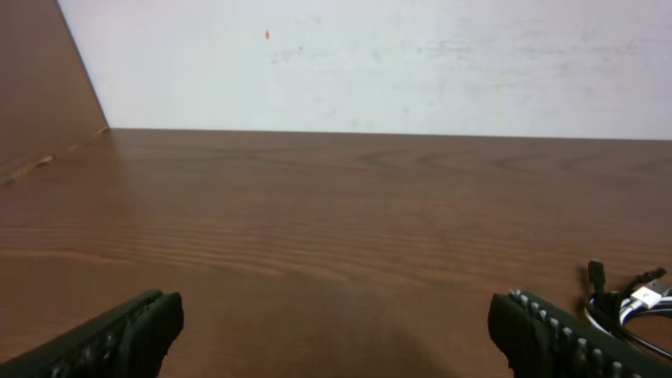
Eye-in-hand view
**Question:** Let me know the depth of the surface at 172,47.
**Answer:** about 58.8 centimetres

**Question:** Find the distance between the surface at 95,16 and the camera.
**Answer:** about 57.6 centimetres

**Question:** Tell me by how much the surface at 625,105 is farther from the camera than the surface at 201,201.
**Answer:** about 9.9 centimetres

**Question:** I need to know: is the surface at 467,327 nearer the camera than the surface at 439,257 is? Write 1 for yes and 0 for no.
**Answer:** 1

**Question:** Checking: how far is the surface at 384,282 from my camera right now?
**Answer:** about 32.0 centimetres

